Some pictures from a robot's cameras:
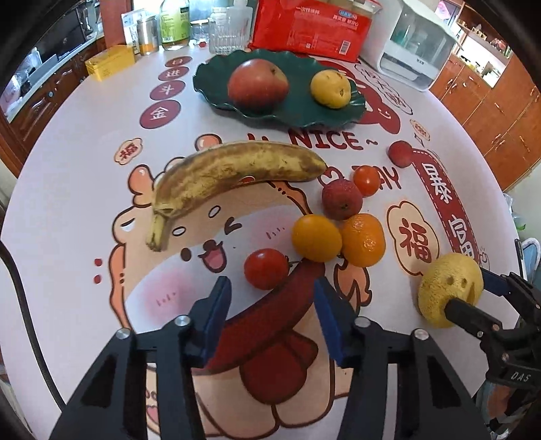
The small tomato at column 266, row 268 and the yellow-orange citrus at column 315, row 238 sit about 3.9 cm from each other.
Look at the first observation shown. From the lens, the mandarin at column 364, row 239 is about 13.2 cm away.
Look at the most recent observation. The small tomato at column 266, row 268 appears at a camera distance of 12.6 cm.
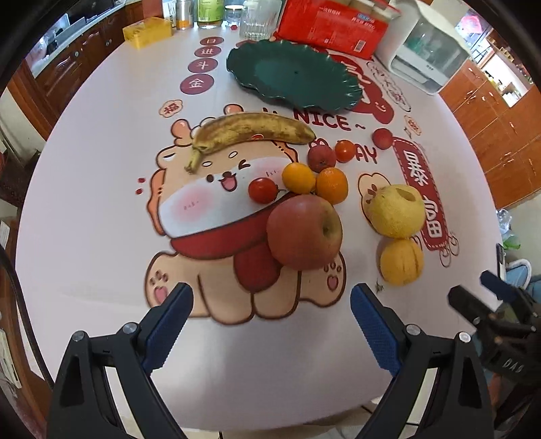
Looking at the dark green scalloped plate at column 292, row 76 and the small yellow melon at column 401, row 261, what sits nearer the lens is the small yellow melon.
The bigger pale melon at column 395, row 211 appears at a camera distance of 18.5 cm.
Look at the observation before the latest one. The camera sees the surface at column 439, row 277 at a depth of 12.0 cm.
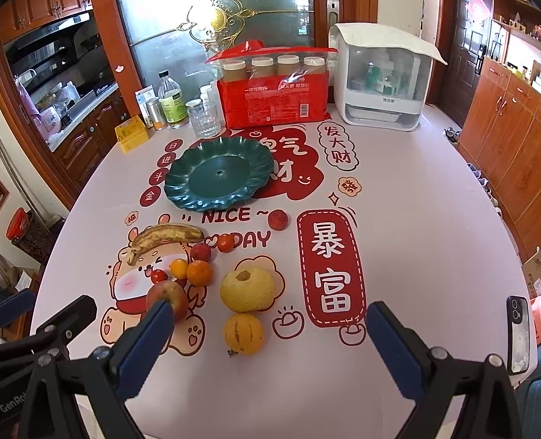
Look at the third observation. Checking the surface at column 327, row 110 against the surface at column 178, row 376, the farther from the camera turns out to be the surface at column 327, row 110.
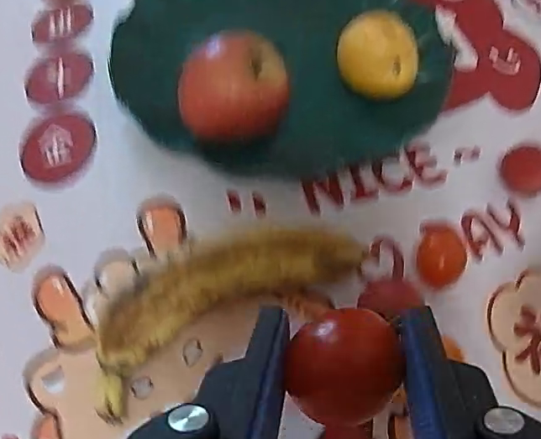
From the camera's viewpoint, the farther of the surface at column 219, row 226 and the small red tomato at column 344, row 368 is the surface at column 219, row 226.
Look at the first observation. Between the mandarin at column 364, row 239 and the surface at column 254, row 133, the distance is 15.2 cm.
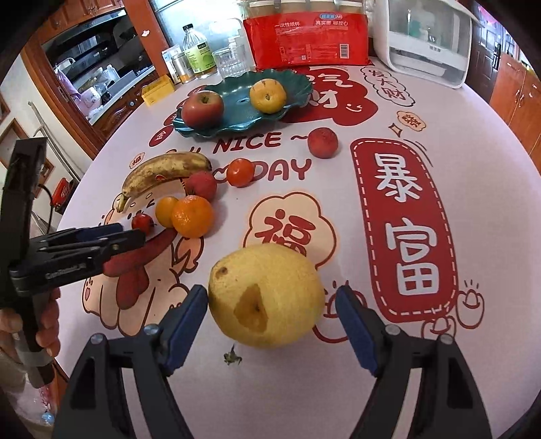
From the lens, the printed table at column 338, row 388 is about 11.4 cm away.
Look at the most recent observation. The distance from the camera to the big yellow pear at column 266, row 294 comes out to 10.1 cm.
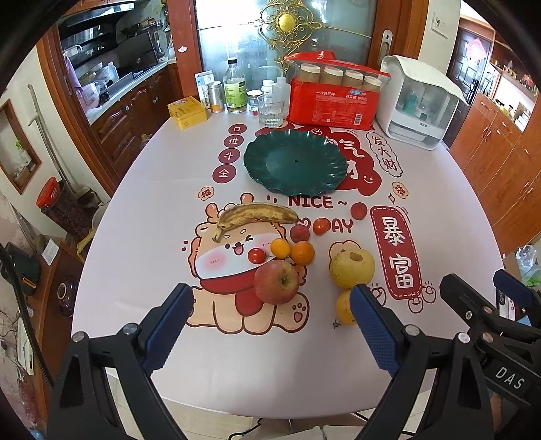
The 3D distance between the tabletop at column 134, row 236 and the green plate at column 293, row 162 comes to 39.4 cm.
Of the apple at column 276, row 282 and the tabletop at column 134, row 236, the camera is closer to the apple.
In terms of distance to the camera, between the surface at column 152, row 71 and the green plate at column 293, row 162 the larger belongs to the surface at column 152, row 71.
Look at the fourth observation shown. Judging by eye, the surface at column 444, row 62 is 33.5 cm from the camera.
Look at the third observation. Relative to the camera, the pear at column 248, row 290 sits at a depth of 27.8 cm.
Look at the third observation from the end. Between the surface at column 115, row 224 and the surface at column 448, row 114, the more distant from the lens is the surface at column 448, row 114.
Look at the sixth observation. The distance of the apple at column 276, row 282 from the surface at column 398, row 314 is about 23.1 cm.
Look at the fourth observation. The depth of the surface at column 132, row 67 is 33.0 cm.
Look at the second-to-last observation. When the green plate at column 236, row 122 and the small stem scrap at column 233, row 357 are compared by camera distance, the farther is the green plate.
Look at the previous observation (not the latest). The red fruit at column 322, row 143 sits 19.5 cm from the camera.
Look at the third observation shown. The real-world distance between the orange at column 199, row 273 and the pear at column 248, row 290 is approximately 9.2 cm.
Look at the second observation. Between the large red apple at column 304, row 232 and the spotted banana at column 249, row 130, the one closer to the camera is the large red apple.
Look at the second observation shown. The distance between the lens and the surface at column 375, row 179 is 25.7 cm.
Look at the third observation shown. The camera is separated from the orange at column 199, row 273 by 32.9 cm.
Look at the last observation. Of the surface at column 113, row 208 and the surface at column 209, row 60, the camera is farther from the surface at column 209, row 60.
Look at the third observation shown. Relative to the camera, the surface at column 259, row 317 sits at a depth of 31.3 cm.
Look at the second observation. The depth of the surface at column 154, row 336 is 6.7 cm.
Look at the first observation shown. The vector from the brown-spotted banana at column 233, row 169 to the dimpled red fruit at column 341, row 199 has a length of 8.4 cm.
